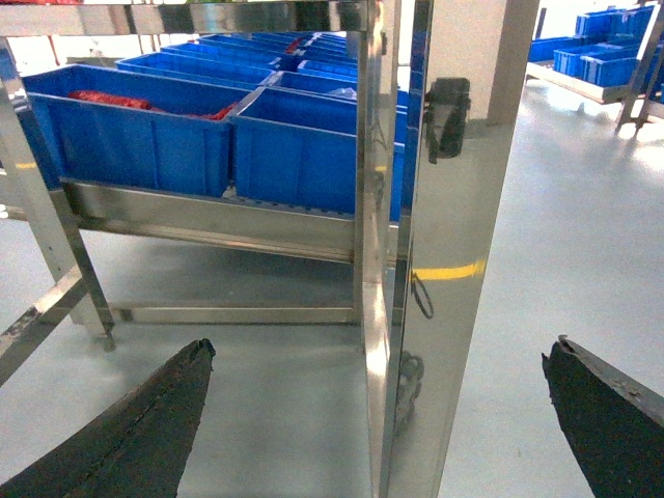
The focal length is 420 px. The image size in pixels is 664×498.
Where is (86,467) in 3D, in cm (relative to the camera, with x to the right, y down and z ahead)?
(-3.9, 3.3, 6.5)

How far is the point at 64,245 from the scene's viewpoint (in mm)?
777

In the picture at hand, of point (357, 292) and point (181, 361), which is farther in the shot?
point (357, 292)

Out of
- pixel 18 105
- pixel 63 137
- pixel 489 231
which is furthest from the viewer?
pixel 63 137

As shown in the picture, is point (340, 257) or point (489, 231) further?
point (340, 257)

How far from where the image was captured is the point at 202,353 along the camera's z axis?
9.9 cm

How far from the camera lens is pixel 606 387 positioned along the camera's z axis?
7.9 centimetres

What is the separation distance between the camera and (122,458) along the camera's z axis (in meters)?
0.070

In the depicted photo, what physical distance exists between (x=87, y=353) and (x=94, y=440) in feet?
3.263

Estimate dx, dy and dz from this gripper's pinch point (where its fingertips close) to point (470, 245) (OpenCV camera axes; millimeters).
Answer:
(52, -29, 93)

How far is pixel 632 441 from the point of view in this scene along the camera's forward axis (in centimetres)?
7.3

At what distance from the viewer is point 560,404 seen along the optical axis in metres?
0.094

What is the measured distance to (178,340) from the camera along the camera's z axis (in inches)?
37.20

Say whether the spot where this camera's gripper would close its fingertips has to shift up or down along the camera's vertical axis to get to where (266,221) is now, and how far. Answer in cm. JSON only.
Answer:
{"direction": "up", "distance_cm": 9.8}

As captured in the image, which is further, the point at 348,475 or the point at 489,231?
the point at 348,475

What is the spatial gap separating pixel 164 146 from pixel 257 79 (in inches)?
30.14

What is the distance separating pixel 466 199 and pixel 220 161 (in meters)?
0.754

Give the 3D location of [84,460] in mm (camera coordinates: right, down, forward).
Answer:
(-40, 32, 66)

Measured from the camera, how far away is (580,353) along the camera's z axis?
9.0 cm

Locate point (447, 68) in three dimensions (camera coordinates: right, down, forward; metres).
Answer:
(0.041, -0.070, 0.155)

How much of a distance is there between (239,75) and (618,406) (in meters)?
1.598

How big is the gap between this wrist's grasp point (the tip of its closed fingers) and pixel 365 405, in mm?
742

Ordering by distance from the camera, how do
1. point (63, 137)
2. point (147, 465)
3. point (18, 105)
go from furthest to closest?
point (63, 137) → point (18, 105) → point (147, 465)

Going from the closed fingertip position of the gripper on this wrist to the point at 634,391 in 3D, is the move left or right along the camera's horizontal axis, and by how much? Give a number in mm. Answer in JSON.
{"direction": "right", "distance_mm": 46}

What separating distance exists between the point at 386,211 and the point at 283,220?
0.237 m

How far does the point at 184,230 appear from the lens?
0.877 meters

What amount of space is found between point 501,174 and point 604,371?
0.110 metres
